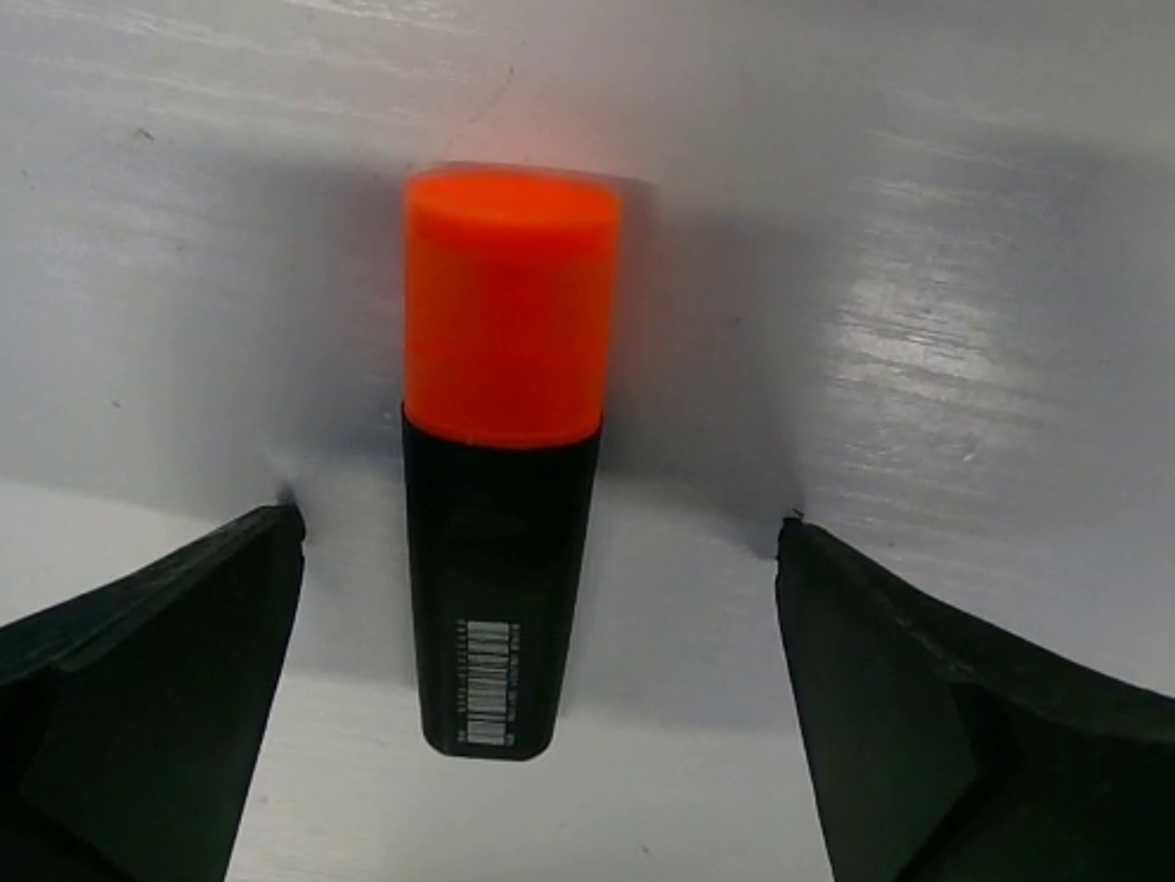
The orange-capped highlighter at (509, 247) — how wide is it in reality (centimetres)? Roughly 2.6 centimetres.
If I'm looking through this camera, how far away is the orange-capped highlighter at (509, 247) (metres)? 0.108 metres from the camera.
